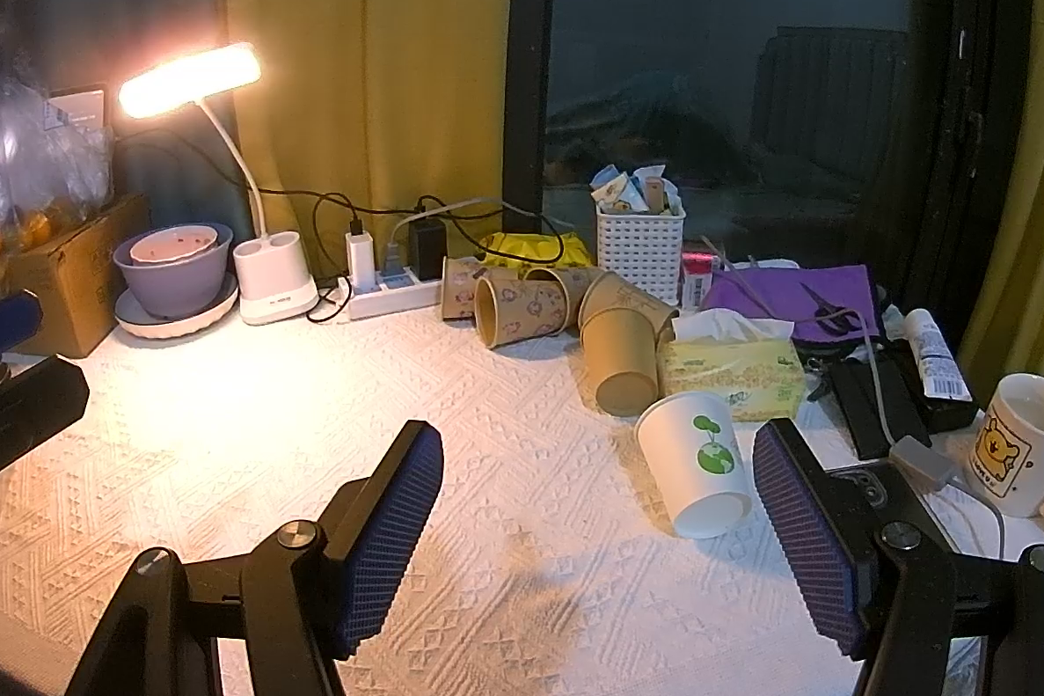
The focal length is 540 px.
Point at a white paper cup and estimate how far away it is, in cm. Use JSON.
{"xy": [685, 435], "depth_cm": 33.4}
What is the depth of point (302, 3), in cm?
48.5
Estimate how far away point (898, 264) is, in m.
1.026
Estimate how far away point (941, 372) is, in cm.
42.1
